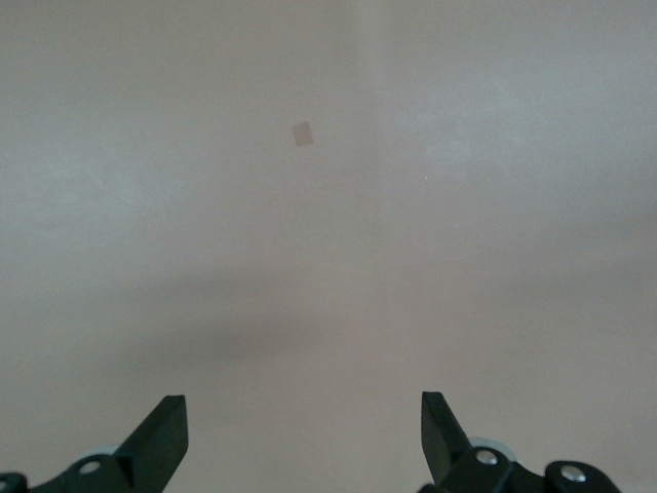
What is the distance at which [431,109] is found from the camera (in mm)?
526

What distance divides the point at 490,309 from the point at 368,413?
0.235 meters

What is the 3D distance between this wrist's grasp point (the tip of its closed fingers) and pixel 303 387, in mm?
448

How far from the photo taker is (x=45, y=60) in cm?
52.8

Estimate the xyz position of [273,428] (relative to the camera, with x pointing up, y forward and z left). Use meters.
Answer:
(-0.269, 0.600, 0.088)

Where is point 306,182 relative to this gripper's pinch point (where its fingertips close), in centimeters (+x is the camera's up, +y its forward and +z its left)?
(15.6, 38.0, 2.4)

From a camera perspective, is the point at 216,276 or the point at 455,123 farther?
the point at 216,276

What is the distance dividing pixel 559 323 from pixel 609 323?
0.070 metres

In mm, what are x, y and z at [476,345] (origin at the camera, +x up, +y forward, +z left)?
(-137, 573, -210)

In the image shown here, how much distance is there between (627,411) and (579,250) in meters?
0.257

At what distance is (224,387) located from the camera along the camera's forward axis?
0.592 meters

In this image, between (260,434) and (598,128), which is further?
(260,434)

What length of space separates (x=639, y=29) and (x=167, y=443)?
0.678 meters

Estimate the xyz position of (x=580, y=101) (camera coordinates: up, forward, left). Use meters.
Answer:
(0.198, 0.520, -0.328)

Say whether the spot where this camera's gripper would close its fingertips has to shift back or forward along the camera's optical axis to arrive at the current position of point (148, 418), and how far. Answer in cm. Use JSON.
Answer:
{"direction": "back", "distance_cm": 3.3}

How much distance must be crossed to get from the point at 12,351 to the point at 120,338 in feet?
0.546

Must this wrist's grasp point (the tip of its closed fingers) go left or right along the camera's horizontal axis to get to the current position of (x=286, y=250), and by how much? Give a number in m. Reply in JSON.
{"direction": "left", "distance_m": 0.052}

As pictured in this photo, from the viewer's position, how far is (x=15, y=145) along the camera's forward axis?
545 millimetres

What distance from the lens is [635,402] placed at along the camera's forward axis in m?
0.579

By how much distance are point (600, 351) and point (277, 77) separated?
0.595m

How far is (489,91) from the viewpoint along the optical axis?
521 millimetres

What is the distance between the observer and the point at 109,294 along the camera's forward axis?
574mm

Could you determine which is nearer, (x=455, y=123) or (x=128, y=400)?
(x=455, y=123)

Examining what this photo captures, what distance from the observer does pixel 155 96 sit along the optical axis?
0.532 metres

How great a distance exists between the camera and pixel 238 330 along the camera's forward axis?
578 mm
